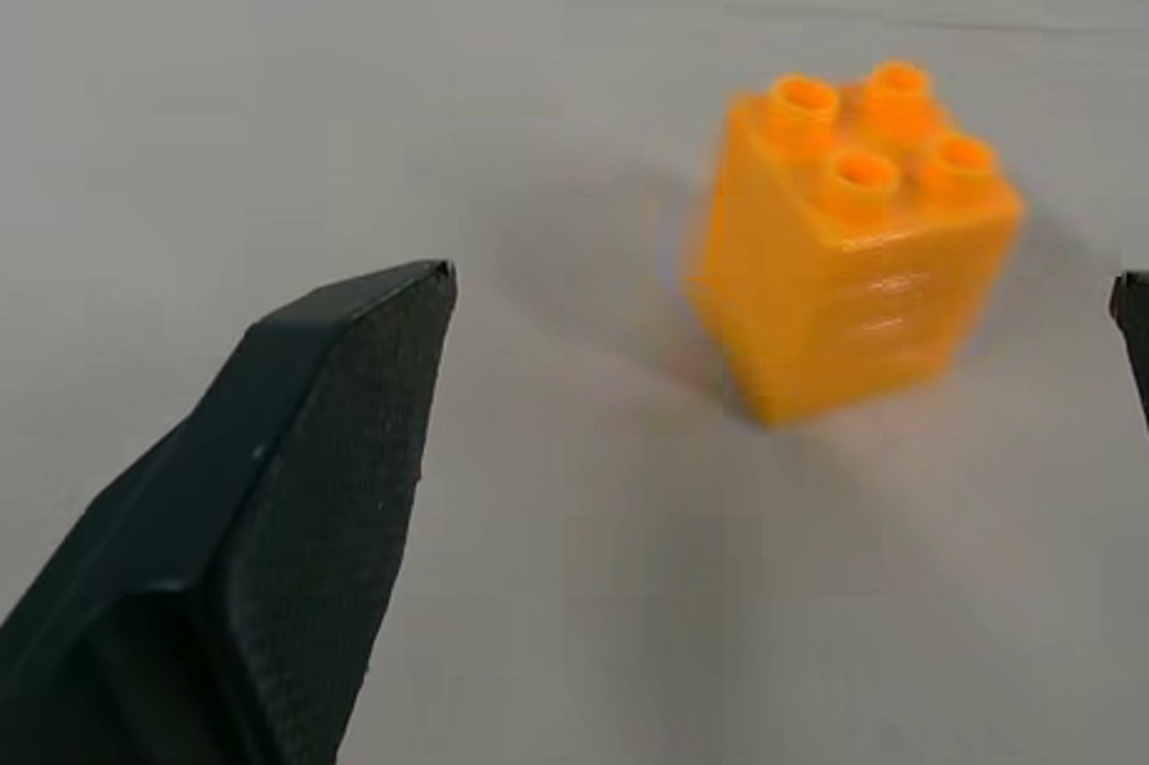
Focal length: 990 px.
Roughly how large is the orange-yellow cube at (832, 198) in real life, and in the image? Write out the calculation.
Real size ≈ 5.3 cm
Edges: (779, 78), (914, 383)
Size in pixels = √((914 − 779)² + (383 − 78)²) = 334 px
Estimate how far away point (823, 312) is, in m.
0.135
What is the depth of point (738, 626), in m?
0.123
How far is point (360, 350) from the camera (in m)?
0.077
